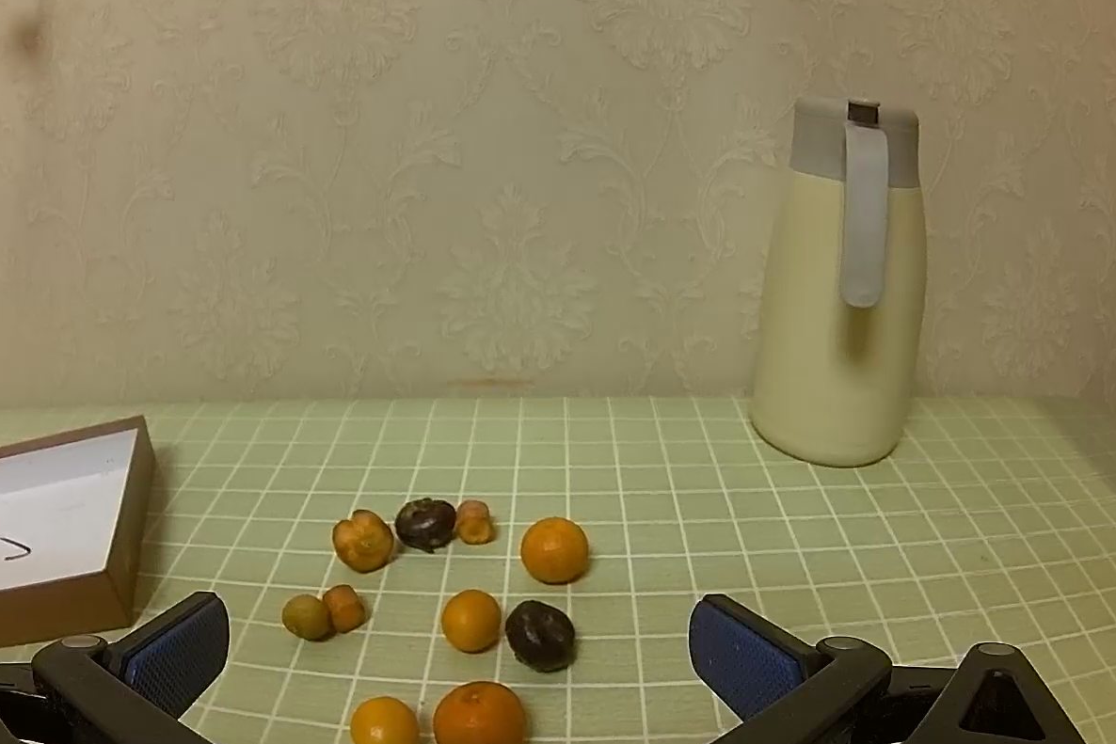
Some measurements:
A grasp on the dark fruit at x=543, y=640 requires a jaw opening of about 3 cm.
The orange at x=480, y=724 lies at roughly 29 cm from the camera.
